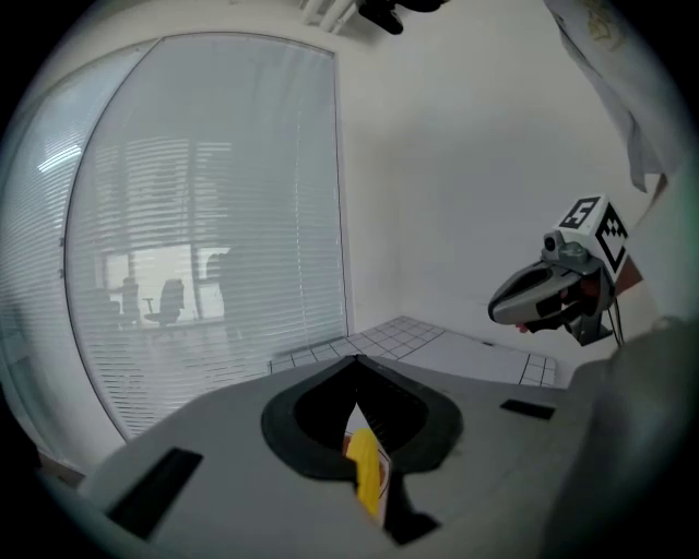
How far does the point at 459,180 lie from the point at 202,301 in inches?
35.27

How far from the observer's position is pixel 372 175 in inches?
25.55

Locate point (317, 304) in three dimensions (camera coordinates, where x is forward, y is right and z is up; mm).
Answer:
(565, -121, -96)

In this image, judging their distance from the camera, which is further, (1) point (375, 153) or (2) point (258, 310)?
(1) point (375, 153)

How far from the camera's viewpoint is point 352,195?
0.60 meters

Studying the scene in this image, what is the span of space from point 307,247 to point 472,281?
0.56 meters

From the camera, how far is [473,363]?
35.3 cm

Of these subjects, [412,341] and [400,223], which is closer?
[412,341]

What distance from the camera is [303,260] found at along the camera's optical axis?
532 millimetres

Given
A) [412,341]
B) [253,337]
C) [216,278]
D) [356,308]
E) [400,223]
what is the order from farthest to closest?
1. [400,223]
2. [356,308]
3. [412,341]
4. [253,337]
5. [216,278]

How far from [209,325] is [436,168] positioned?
0.93m

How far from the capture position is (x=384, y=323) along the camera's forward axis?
69.4cm

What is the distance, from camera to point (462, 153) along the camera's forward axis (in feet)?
1.38

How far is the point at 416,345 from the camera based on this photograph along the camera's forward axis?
495 millimetres

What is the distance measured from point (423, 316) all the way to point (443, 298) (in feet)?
0.41

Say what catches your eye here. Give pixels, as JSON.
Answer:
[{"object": "corn cob", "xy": [367, 472]}]

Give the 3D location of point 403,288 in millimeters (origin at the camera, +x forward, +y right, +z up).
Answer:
(733, 237, -55)

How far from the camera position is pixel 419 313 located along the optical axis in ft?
2.19
